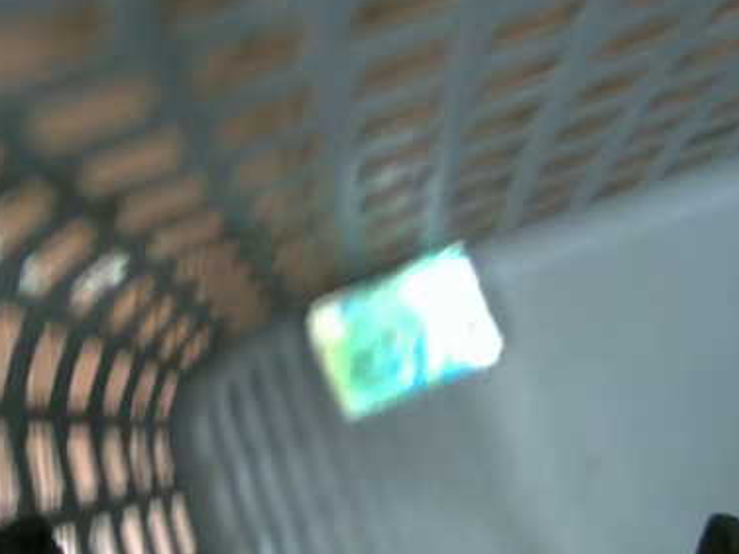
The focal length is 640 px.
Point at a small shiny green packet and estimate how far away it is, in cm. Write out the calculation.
Location: (403, 327)
Opposite edges: (321, 366), (484, 298)
Apparent size = sqrt((484 - 321)**2 + (366 - 298)**2) = 177 px
True size ~ 7.8 cm
Distance from the camera = focal length * true size / apparent size = 640 * 7.8 / 177 = 28.2 cm
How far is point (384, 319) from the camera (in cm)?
28.3
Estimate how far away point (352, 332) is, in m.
0.28
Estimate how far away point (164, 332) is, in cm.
25.7
